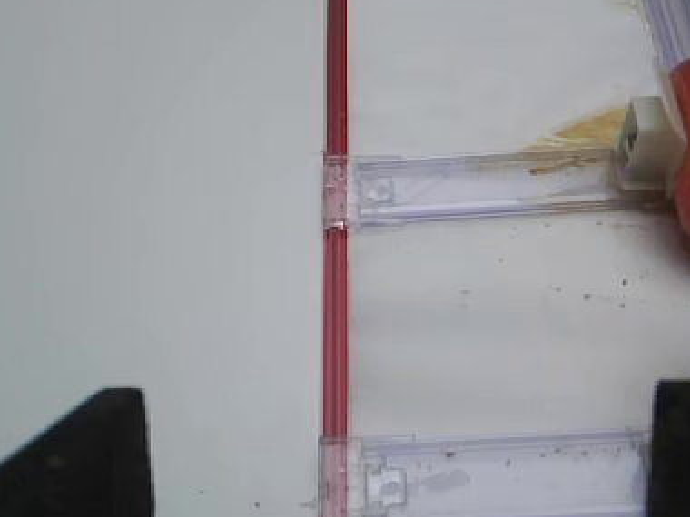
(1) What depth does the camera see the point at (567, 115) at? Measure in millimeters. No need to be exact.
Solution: 423
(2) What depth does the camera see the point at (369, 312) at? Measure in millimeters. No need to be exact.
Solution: 377
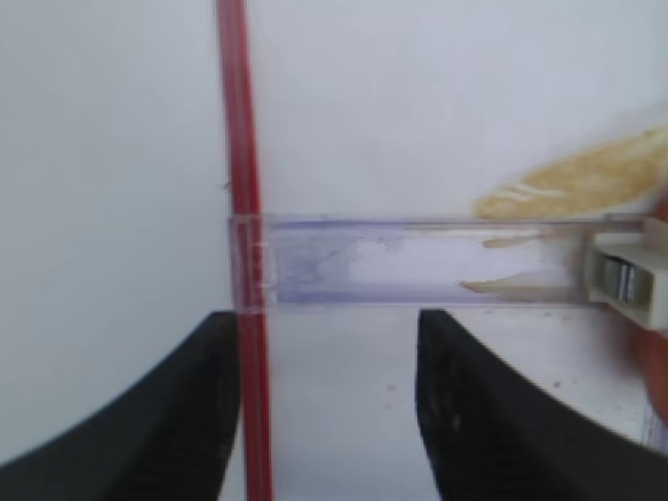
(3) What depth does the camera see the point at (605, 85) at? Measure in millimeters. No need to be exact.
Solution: 202
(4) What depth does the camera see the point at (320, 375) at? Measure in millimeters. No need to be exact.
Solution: 232
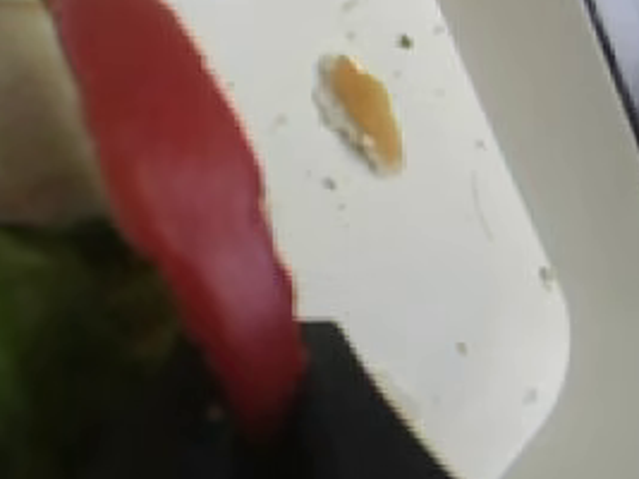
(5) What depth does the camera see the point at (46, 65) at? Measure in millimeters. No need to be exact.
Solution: 142
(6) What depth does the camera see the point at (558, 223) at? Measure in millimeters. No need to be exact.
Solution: 225
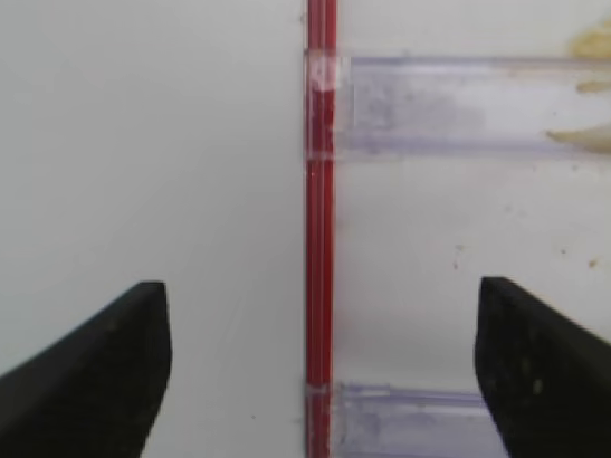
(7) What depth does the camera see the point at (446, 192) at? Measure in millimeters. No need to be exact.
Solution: 210
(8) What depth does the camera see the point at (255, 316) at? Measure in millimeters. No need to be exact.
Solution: 238
